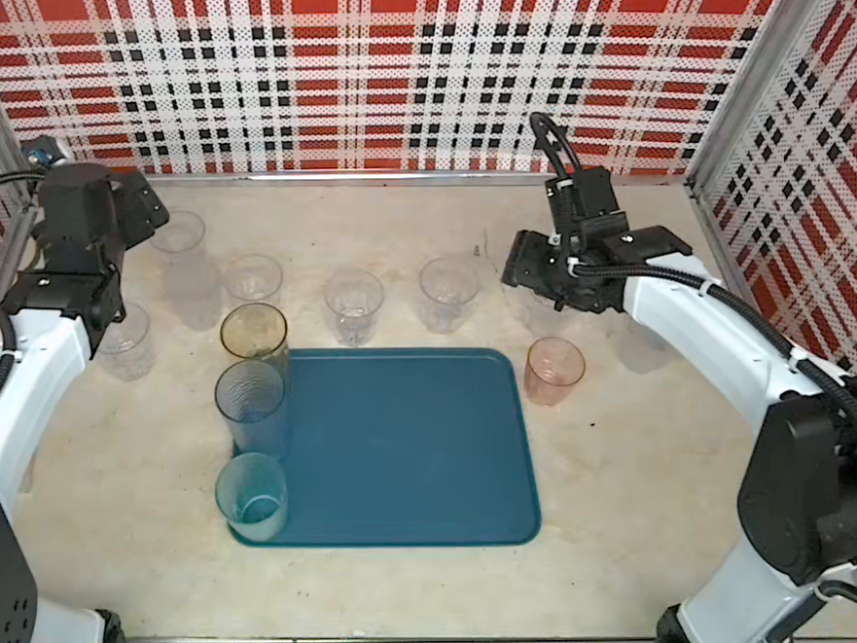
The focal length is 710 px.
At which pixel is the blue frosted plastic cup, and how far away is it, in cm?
(251, 392), 89.3 cm
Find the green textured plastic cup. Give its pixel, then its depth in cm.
(252, 492), 87.1 cm
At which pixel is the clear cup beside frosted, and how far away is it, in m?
(255, 276), 1.065 m
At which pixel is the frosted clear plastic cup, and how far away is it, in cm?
(192, 280), 99.2 cm
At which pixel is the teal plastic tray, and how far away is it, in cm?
(440, 450), 91.6 cm
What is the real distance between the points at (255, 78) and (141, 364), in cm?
47.6
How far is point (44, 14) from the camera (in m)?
1.026
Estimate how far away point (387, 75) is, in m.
1.134
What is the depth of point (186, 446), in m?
0.931
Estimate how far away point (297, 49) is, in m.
1.093
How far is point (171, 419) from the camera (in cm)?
96.2
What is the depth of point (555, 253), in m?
0.779
